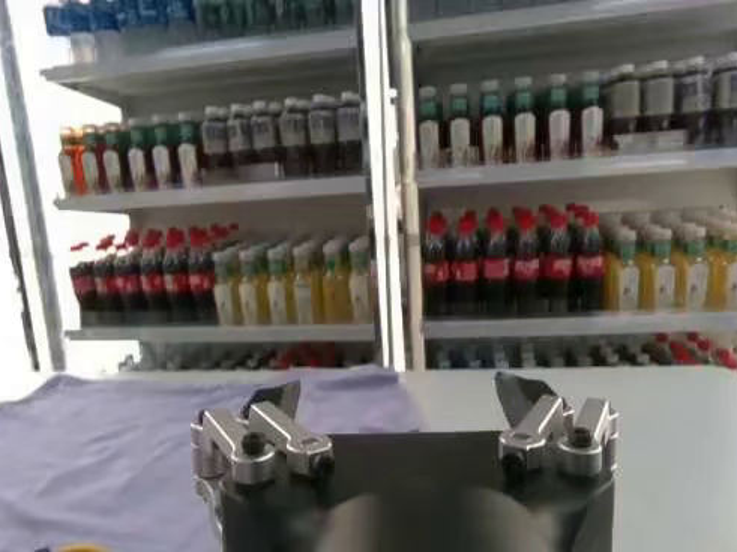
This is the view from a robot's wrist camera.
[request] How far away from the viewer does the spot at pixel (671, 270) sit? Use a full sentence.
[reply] The spot at pixel (671, 270) is at a depth of 1054 mm.
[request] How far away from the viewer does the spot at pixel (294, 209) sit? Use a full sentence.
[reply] The spot at pixel (294, 209) is at a depth of 1247 mm.
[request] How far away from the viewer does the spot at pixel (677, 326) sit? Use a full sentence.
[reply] The spot at pixel (677, 326) is at a depth of 1007 mm.
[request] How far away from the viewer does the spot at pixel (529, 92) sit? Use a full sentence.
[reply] The spot at pixel (529, 92) is at a depth of 988 mm.
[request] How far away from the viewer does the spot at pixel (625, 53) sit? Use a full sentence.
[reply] The spot at pixel (625, 53) is at a depth of 1070 mm.
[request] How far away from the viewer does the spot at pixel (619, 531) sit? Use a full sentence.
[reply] The spot at pixel (619, 531) is at a depth of 348 mm.
